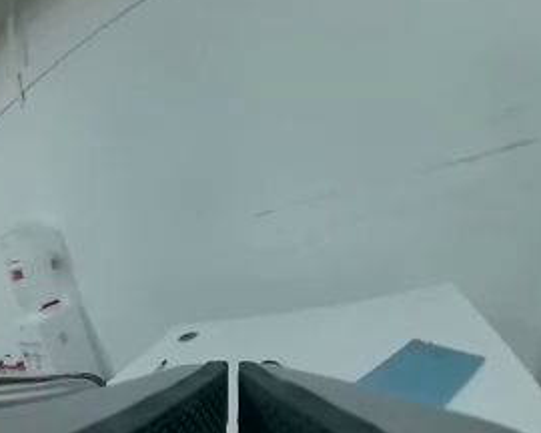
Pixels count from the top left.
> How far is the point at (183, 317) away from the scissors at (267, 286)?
I don't see any scissors in this image.
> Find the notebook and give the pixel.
(417, 371)
